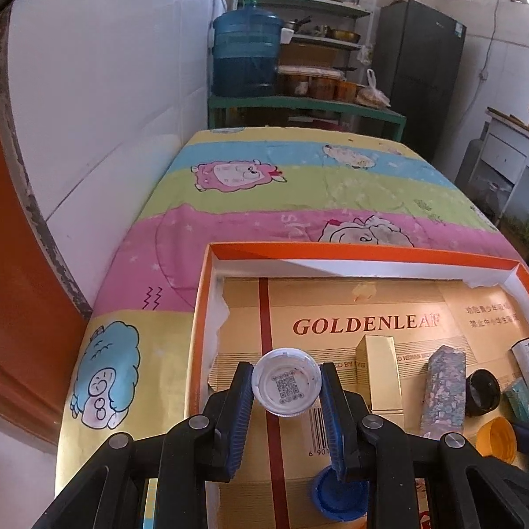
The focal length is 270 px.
> How much jaw opening does the white cap at pixel (x=287, y=380) require? Tell me briefly.
About 32 mm across.
> Estimate the camera's range to the blue cap at pixel (x=341, y=501). Tell me briefly.
It's roughly 99 mm from the lens.
> Could you estimate how far the white cap at pixel (x=287, y=380) is from the camera? Tell me briefly.
About 122 mm from the camera.
